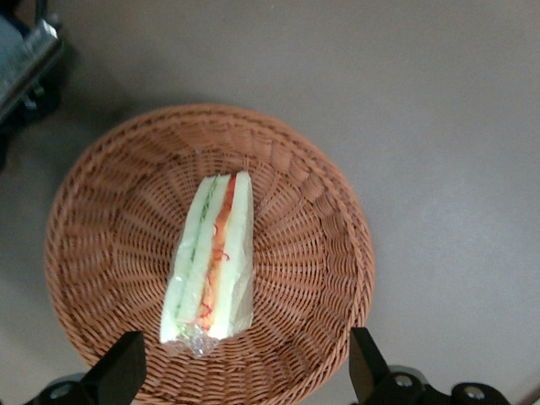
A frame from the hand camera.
Give the distance from the end effector fingertips to the basket at (x=302, y=177). No need to be exact.
=> approx. 185 mm
